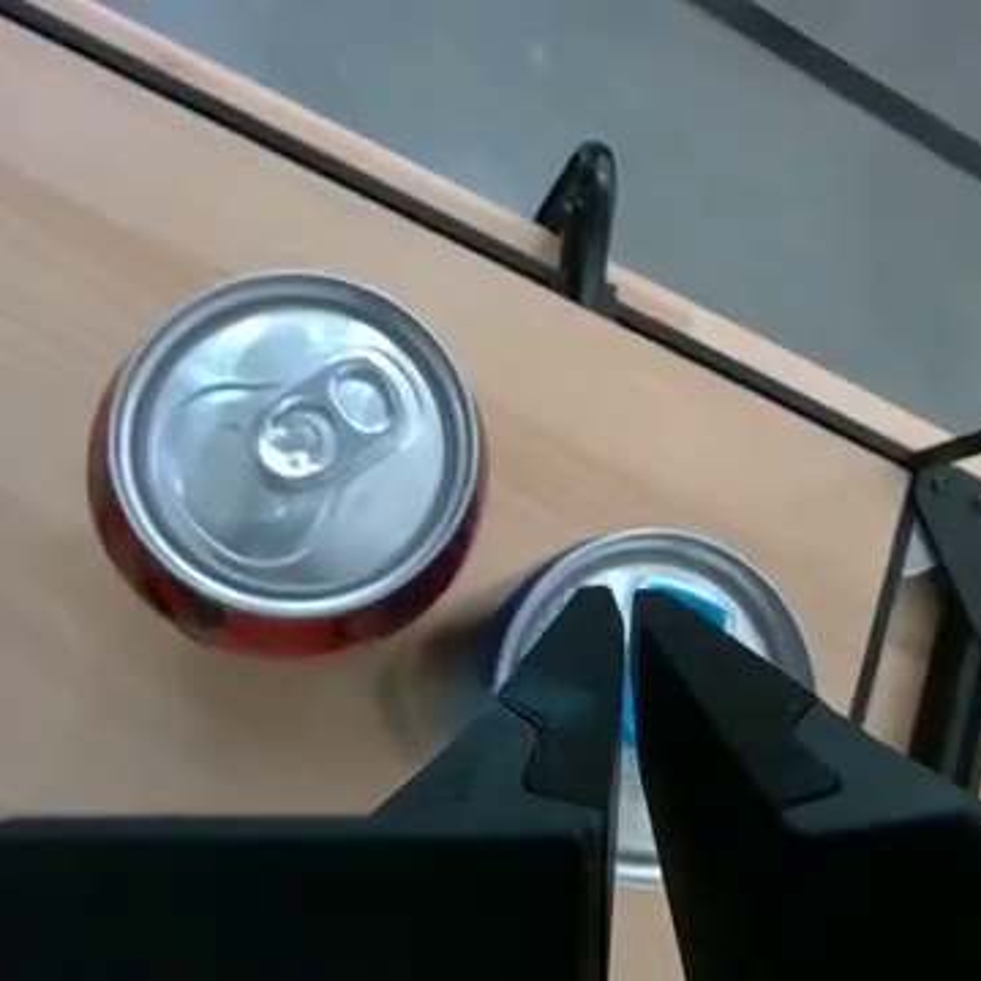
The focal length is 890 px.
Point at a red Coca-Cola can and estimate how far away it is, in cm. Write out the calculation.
Location: (287, 445)
Endpoints: (91, 464), (483, 464)
Apparent span = 483 - 91 = 392 px
Physical span: about 5.8 cm
Distance = focal length * physical span / apparent span = 890 * 5.8 / 392 = 13.2 cm
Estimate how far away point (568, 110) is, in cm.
131.3
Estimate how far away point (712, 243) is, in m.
1.336
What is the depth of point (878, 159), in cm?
147.4
